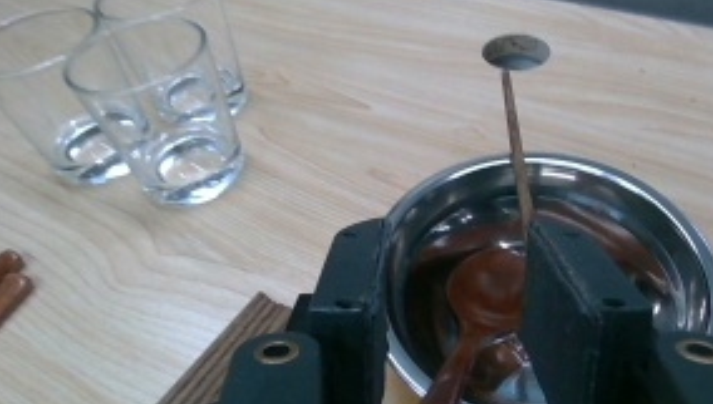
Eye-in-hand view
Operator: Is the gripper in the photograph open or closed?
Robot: The gripper is open.
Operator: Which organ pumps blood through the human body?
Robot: The heart
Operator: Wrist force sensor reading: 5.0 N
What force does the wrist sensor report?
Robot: 5.0 N
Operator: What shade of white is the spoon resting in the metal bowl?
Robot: The spoon is reddish-brown, not white.
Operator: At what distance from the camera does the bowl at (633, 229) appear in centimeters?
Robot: 22.6 cm
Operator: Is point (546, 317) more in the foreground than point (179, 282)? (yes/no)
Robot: yes
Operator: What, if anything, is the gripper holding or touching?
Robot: The gripper does not appear to be holding anything.
